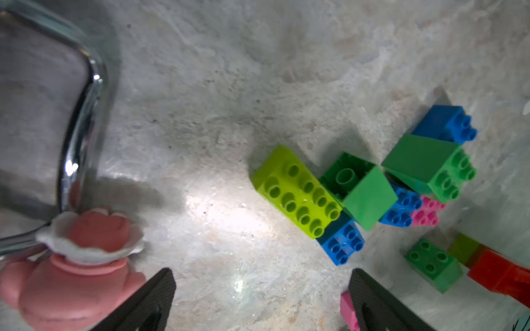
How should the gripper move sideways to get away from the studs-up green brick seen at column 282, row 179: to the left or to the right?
left
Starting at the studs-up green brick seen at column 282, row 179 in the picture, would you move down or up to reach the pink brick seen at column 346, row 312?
down
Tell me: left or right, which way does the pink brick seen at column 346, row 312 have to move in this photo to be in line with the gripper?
left
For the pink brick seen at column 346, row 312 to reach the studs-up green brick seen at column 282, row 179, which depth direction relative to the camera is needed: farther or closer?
closer
